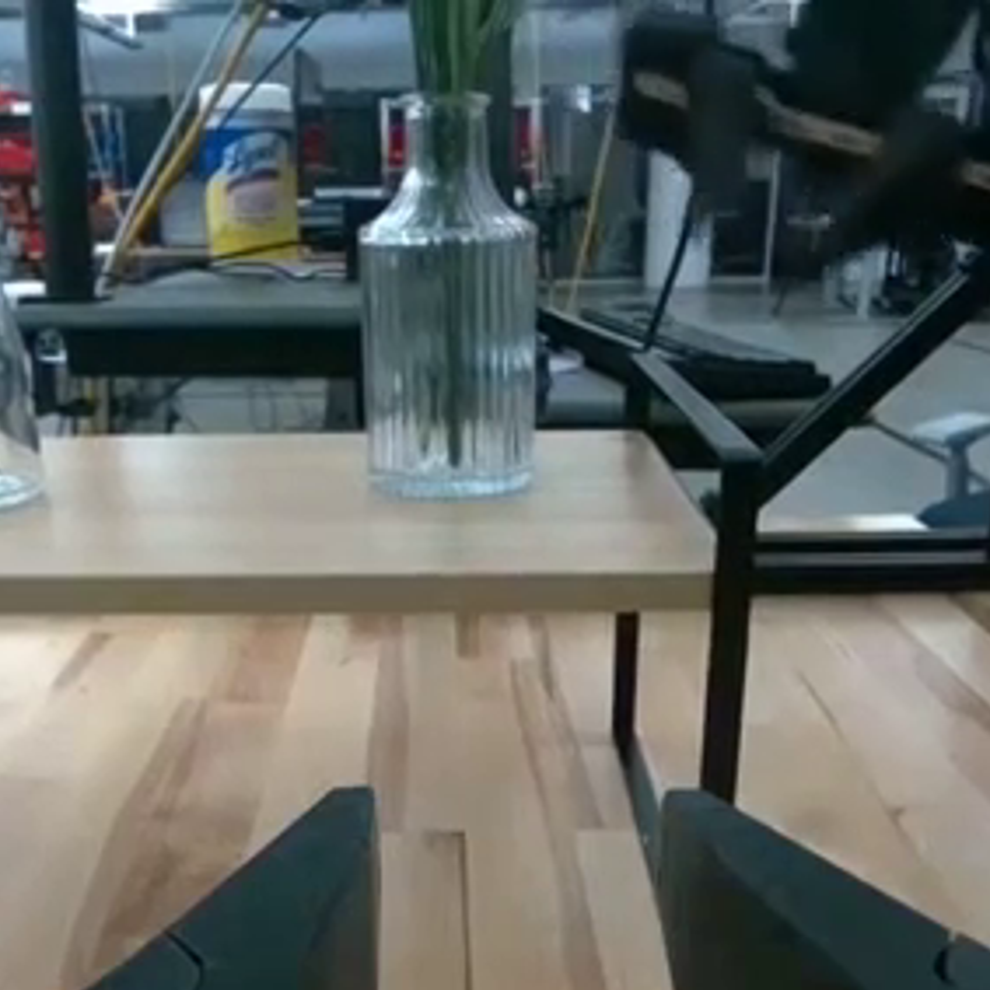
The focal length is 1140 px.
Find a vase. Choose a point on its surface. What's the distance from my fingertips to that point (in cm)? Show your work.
Where the fingertips would meet: pixel (524, 839), depth: about 11.0 cm
Vase: pixel (453, 351), depth: about 39.0 cm
Forward = object depth - fingertip depth = 39.0 - 11.0 = 28.0 cm
Right of the fingertips: about 0.1 cm
Down from the fingertips: about -11.9 cm
Total distance = sqrt(forward^2 + right^2 + down^2) = sqrt(28.0^2 + 0.1^2 + (-11.9)^2) = 30.4 cm
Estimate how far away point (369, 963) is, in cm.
9.4
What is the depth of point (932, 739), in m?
0.541
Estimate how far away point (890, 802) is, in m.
0.489
